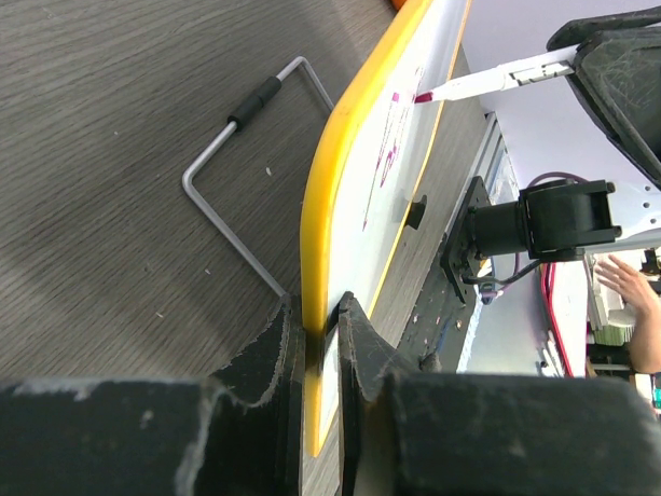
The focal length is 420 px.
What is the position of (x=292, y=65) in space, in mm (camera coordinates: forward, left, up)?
(294, 26, 127)

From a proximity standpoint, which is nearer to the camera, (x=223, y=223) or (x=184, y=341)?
(x=184, y=341)

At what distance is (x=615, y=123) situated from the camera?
17.6 centimetres

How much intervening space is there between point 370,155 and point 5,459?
98 millimetres

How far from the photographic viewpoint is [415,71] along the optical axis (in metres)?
0.143

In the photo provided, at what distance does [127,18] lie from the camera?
0.670ft

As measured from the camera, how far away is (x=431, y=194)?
0.471 m

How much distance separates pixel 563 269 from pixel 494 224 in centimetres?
55.5

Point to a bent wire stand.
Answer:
[211,150]

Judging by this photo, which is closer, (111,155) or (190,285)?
(111,155)

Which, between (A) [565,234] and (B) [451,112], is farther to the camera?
(B) [451,112]

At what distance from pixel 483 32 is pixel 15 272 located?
2.276ft

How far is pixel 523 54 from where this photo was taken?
643mm

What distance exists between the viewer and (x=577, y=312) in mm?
991

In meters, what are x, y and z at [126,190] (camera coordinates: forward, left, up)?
(0.191, 0.093, 0.026)

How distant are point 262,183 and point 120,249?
100 mm

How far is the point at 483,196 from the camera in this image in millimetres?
586

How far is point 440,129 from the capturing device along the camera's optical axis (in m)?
0.522
